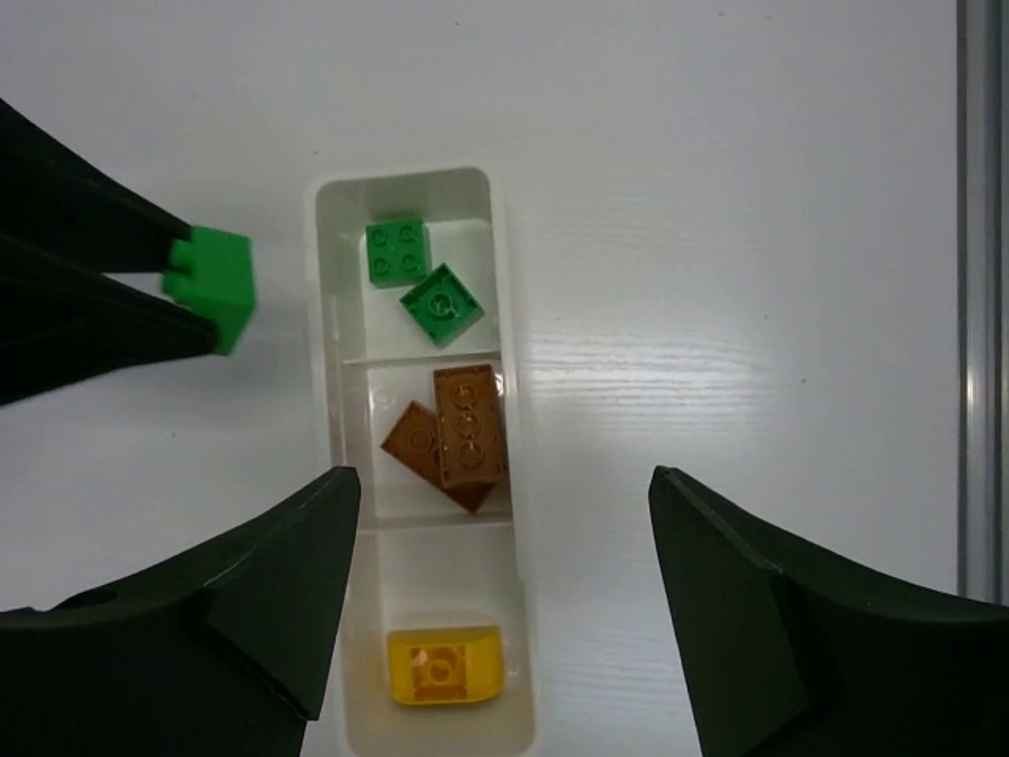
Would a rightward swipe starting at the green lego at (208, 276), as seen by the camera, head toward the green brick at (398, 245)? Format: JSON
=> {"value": "yes"}
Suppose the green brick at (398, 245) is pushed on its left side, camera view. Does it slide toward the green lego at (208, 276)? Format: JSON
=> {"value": "no"}
